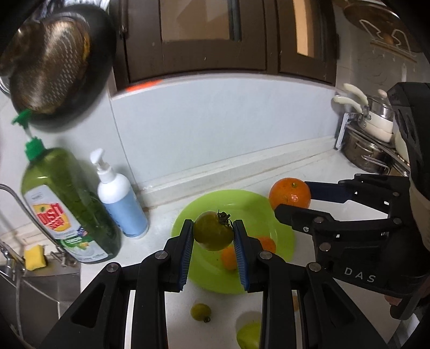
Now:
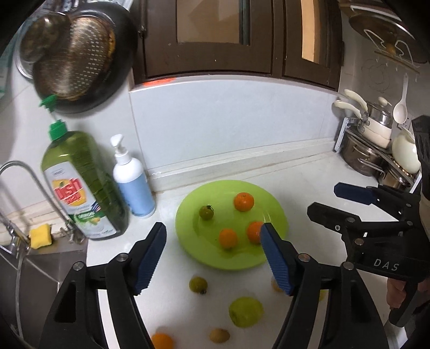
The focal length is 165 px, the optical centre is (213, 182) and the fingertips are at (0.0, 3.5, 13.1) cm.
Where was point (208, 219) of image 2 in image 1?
[207, 236]
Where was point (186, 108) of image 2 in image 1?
[176, 113]
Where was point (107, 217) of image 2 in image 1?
[95, 241]
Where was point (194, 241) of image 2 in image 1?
[193, 263]
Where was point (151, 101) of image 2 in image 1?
[136, 108]
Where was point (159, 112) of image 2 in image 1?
[145, 119]
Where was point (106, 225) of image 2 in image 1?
[96, 249]
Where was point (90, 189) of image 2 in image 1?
[73, 213]
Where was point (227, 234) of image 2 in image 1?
[229, 255]
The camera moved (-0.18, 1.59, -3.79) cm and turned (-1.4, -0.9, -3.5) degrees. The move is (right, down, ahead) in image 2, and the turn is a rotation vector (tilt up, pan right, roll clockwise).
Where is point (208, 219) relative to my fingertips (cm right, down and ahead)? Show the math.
Match in image 1: (207, 236)
Lens distortion: too large to triangulate
Depth by eye ≈ 32.6 cm
Right of the camera = (x - centre x) * depth / focal length = (208 - 213) * 32.6 / 165 = -1.0 cm
Down from the camera = (y - centre y) * depth / focal length = (219 - 182) * 32.6 / 165 = 7.3 cm
From the fingertips = (right, down, depth) - fingertips = (-1.0, 7.3, 32.6) - (0.0, 3.5, 13.1) = (-1.0, 3.8, 19.5) cm
Between the fingers? no
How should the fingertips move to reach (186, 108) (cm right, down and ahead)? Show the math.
Match in image 1: (176, 113)
Lens distortion: small
Corrected for the turn = (176, 113) rotated by (1.4, 0.9, 3.5) degrees = (183, 106)
Parallax in x = 183 - 186 = -3 px, too small to triangulate
Depth by eye ≈ 31.4 cm
Right of the camera ≈ -5.4 cm
Down from the camera ≈ -15.2 cm
From the fingertips = (right, down, depth) - fingertips = (-5.4, -15.2, 31.4) - (0.0, 3.5, 13.1) = (-5.4, -18.7, 18.3) cm
Between the fingers? no
